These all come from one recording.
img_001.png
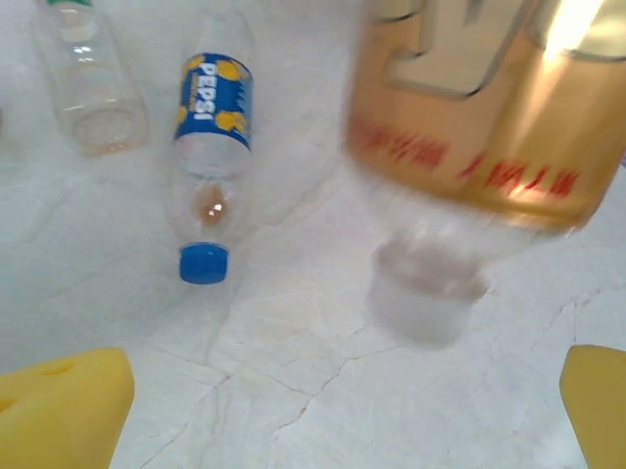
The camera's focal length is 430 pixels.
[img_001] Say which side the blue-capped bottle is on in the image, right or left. left
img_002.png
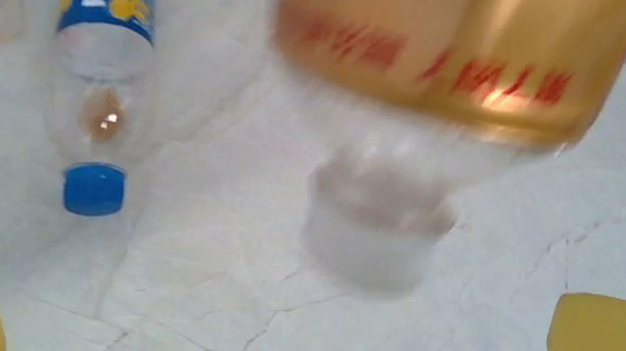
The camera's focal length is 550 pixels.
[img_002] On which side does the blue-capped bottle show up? left
